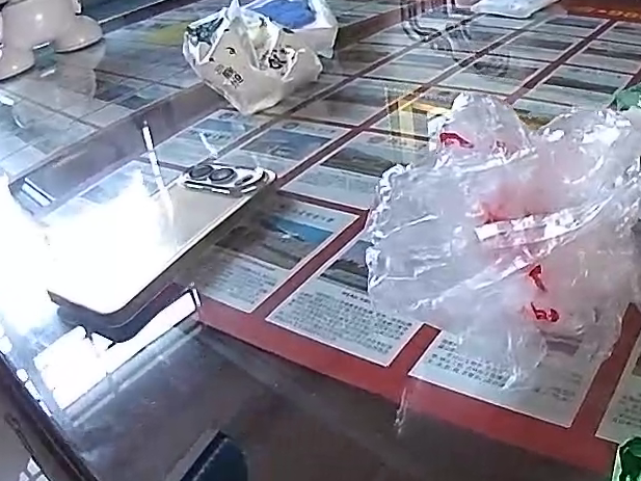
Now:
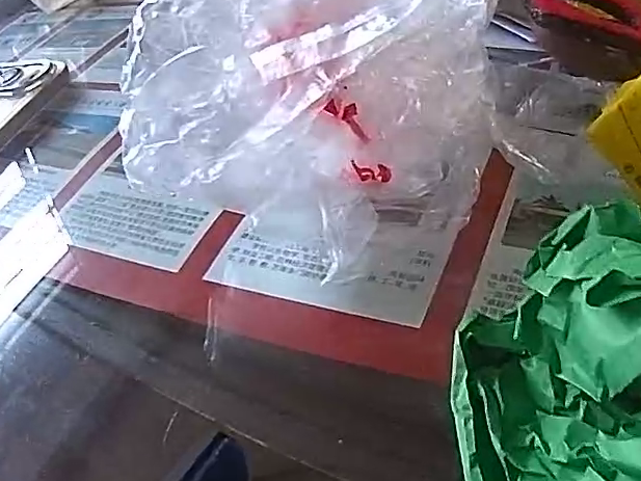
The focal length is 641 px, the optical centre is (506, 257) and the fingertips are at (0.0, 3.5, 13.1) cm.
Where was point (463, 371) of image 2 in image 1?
[619, 470]
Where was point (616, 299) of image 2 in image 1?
out of view
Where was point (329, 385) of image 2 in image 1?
[497, 461]
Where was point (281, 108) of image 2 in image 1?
[494, 269]
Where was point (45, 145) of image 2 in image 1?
[256, 242]
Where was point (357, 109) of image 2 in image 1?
[542, 270]
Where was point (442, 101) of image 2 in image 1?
[602, 271]
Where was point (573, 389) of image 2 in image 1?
out of view
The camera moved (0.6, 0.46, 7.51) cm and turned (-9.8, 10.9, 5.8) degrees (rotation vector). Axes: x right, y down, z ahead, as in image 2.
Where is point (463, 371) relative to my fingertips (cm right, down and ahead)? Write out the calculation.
In image 1: (619, 470)
Lens distortion: too large to triangulate
Depth ≈ 12.6 cm
Right of the camera = (x − centre x) × depth ÷ focal length = (463 − 506) × 12.6 ÷ 641 = -0.8 cm
Down from the camera = (y − centre y) × depth ÷ focal length = (371 − 257) × 12.6 ÷ 641 = 2.2 cm
Offset = (right, down, depth) − fingertips = (-0.8, 2.2, 12.6) − (0.0, 3.5, 13.1) = (-0.8, -1.3, -0.5) cm
Is that point where the fingertips would close? maybe
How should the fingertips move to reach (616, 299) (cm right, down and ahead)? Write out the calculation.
In image 1: out of view, so can't triangulate
Depth ≈ 11.3 cm
Right of the camera = (x − centre x) × depth ÷ focal length = (616 − 506) × 11.3 ÷ 641 = 1.9 cm
Down from the camera = (y − centre y) × depth ÷ focal length = (299 − 257) × 11.3 ÷ 641 = 0.7 cm
Offset = (right, down, depth) − fingertips = (1.9, 0.7, 11.3) − (0.0, 3.5, 13.1) = (1.9, -2.8, -1.8) cm
Is that point where the fingertips would close? no
